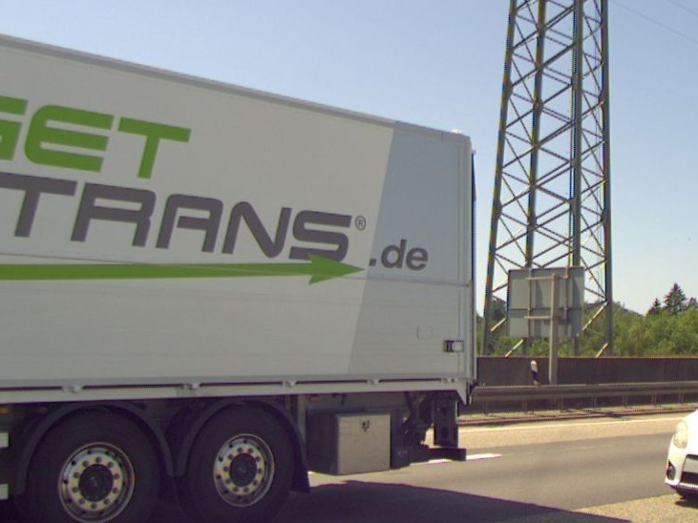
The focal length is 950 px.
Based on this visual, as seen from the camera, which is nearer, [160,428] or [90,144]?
[90,144]

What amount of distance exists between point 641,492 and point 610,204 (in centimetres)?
5435

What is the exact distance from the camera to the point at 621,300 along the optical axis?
6130 centimetres

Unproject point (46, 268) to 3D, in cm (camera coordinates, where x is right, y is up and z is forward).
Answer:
(-217, -6, 694)

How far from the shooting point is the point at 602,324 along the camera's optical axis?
62044 mm

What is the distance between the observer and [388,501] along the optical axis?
30.9 feet

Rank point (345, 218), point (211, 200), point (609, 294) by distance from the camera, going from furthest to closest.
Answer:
point (609, 294)
point (345, 218)
point (211, 200)

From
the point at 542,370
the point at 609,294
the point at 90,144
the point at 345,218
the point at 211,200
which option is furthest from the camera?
the point at 609,294

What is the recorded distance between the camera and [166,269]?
7510mm

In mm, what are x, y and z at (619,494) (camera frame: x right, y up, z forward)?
(2925, -2424, 9981)

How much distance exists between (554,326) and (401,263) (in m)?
15.4

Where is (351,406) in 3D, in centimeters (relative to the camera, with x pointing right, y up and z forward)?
(3, -139, 940)

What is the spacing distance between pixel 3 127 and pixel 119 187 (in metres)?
0.92

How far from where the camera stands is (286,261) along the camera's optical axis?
8.23 m

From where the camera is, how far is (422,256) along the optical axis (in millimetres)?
9233

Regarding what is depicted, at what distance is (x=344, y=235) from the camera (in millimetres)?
8658

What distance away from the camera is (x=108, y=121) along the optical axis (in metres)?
7.34

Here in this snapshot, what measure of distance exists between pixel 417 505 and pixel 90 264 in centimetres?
399

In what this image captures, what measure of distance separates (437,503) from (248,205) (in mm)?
3546

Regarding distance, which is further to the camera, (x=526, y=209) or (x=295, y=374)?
(x=526, y=209)

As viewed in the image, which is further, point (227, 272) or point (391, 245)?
point (391, 245)

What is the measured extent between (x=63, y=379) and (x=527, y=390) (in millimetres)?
16165

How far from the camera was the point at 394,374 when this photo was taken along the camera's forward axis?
351 inches
